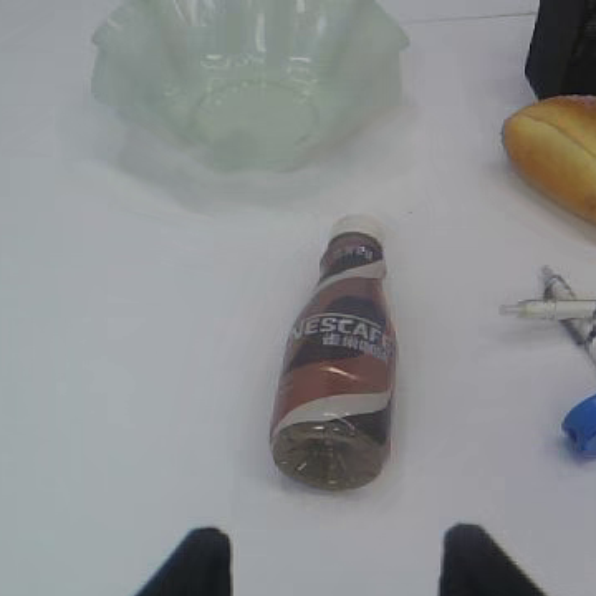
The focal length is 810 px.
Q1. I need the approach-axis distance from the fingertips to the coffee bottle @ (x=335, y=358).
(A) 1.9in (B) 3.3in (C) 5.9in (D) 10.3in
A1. (D)

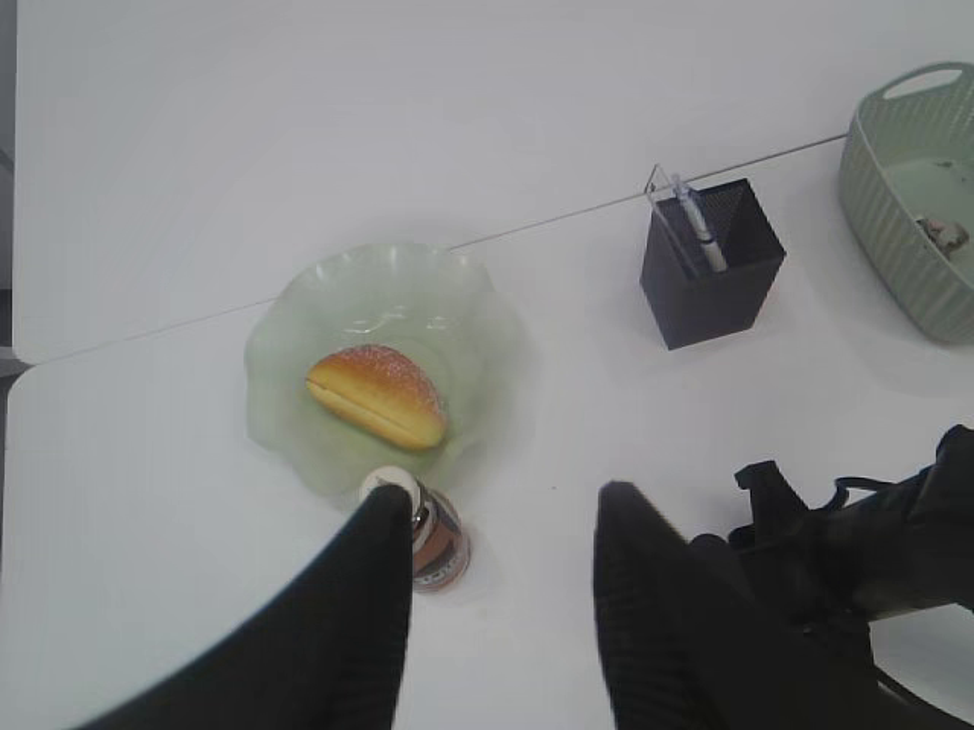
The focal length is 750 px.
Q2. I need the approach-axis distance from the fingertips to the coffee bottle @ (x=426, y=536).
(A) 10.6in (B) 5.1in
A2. (A)

